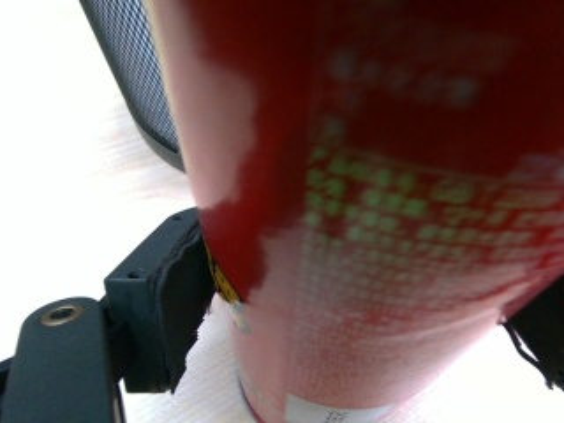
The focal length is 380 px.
What's the camera's distance to the point at (60,23) in cm? Reply in plain English.
Roughly 33.7cm from the viewpoint.
From the camera, how far is the point at (432,400) in cm? Reply in plain English.
The camera is 15.2cm from the point at (432,400).
Tell me how far into the scene the point at (210,376) sits, measured from the camera. Give it in cm. Reply in plain English.
Around 16.3cm.
Assess if the point at (161,154) is at a larger distance from the camera than the point at (163,353).
Yes.
Judging from the image, how far is the point at (161,154) from the point at (210,376) in cm? Reply in plain English.
That's roughly 12.9cm.
How far away does the point at (110,113) sit from the point where this was shot in cm? Reply in plain English.
About 26.5cm from the camera.
Is the point at (168,406) nearer than 10cm to the camera or not?
No.
If you stretched a string from the point at (163,353) straight to the point at (60,23), how long would it be in cm? Reply in plain English.
I'd say 36.0cm.
